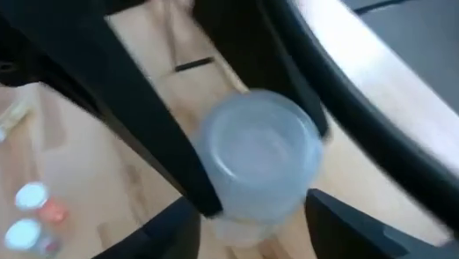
the white cap at (23,233) broader than 0.07 meters
a) No
b) Yes
a
